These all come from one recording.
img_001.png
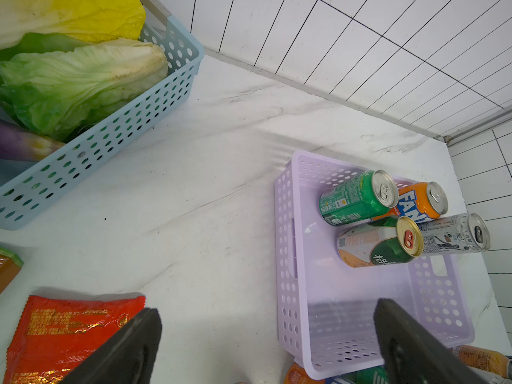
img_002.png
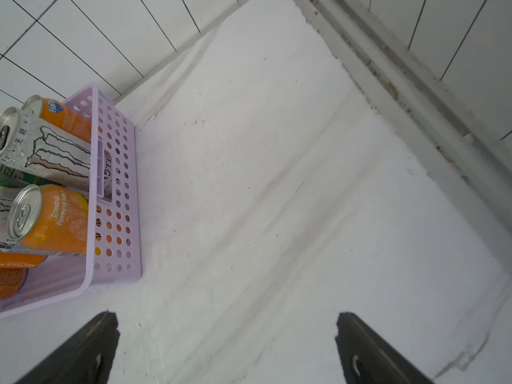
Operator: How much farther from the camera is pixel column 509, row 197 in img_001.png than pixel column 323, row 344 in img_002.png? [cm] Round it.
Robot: 39 cm
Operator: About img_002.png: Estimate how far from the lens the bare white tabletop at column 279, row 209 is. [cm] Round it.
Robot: about 25 cm
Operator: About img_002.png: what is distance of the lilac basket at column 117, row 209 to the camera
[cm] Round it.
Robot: about 26 cm
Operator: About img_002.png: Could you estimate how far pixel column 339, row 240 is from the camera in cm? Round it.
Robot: about 22 cm
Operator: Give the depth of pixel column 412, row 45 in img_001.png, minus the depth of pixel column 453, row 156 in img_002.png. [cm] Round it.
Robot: 21 cm
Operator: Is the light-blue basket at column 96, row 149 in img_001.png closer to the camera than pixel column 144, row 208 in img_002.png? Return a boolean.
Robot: true
